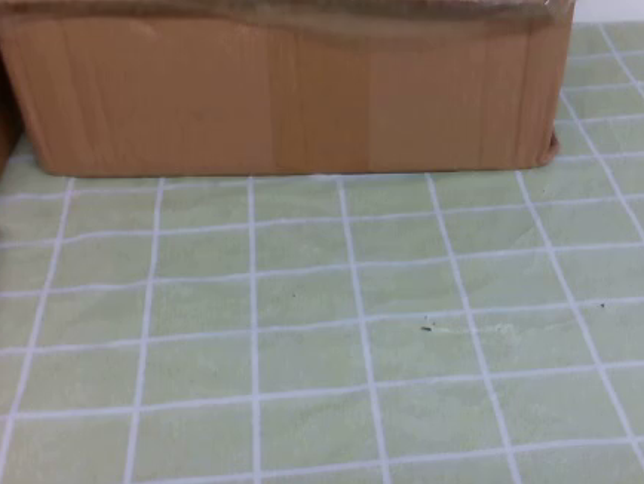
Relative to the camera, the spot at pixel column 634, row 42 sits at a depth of 62.8 cm.
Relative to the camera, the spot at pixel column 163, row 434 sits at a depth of 36.1 cm.
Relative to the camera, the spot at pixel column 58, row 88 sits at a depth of 47.7 cm.
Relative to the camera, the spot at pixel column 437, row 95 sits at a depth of 47.3 cm.
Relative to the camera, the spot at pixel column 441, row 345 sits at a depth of 39.4 cm.
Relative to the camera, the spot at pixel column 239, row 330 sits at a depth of 40.8 cm.
